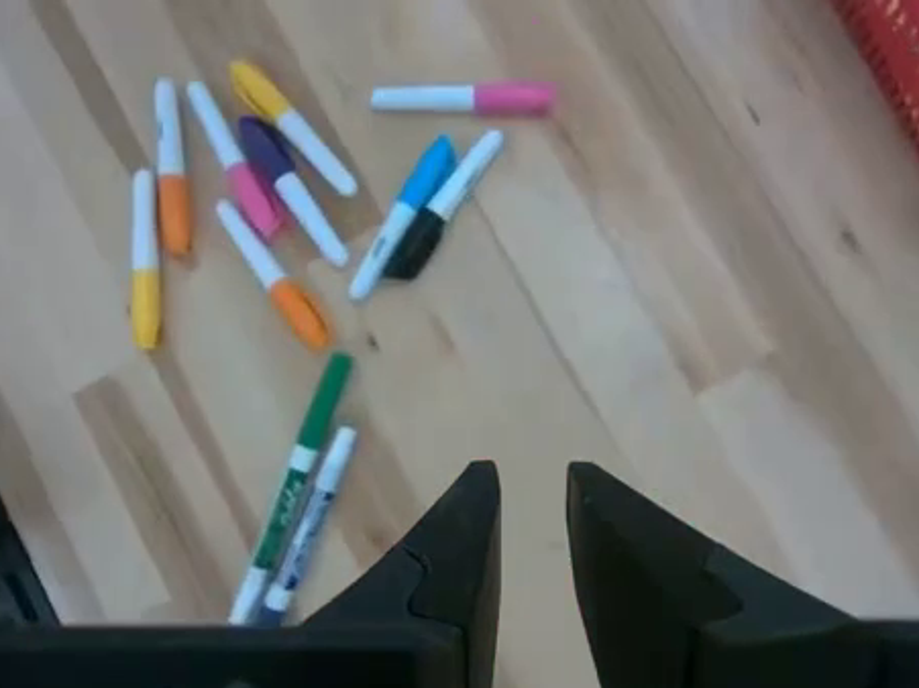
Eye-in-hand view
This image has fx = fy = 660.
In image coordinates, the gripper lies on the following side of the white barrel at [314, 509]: right.
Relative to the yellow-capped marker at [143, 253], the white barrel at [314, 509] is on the right in the image.
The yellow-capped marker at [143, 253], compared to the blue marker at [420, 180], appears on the left side in the image.
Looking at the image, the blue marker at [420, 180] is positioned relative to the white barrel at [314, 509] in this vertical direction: up.
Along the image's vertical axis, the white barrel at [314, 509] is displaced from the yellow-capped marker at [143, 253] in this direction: down.
